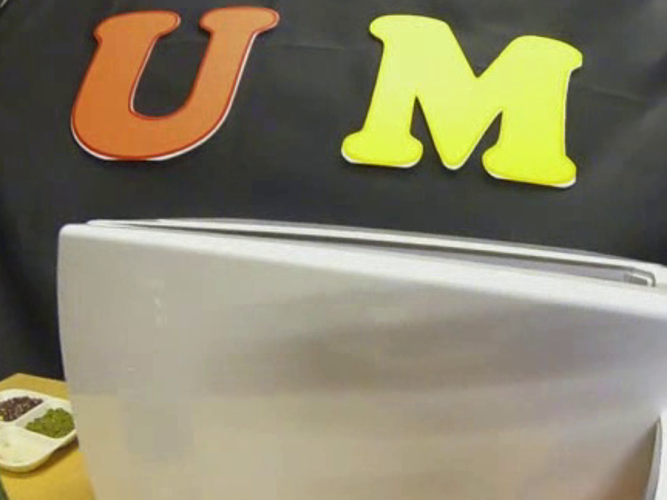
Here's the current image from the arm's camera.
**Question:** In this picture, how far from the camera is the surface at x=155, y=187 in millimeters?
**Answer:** approximately 687 mm

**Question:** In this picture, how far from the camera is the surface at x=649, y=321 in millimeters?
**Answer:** approximately 107 mm

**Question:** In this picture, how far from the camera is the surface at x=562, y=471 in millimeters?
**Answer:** approximately 114 mm

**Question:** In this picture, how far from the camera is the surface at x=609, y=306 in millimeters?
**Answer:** approximately 112 mm

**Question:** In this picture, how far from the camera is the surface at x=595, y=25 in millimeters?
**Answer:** approximately 683 mm

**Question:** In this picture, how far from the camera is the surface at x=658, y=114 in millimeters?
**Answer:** approximately 660 mm

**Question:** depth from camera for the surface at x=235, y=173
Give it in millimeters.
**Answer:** approximately 691 mm

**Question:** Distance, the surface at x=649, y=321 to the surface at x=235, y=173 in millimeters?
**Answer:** approximately 641 mm

